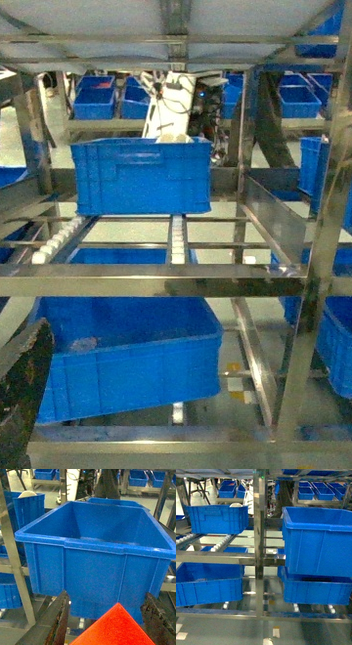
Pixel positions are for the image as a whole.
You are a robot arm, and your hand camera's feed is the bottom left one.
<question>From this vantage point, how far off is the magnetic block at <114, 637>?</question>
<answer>Depth: 6.3 cm.</answer>
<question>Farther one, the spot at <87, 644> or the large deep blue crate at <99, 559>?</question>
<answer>The large deep blue crate at <99, 559>, by depth.</answer>
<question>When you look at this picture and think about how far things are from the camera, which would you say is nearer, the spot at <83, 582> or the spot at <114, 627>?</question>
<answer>It looks like the spot at <114, 627> is nearer.</answer>
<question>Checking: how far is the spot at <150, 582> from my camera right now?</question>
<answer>I'd estimate 37.4 cm.</answer>
